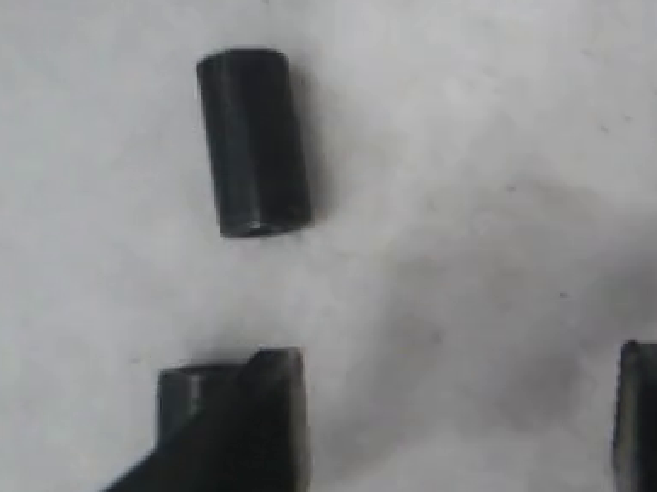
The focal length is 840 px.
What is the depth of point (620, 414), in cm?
11.4
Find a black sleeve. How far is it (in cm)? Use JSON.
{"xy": [254, 142], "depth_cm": 13.4}
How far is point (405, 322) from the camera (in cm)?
14.6
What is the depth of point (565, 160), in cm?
14.8
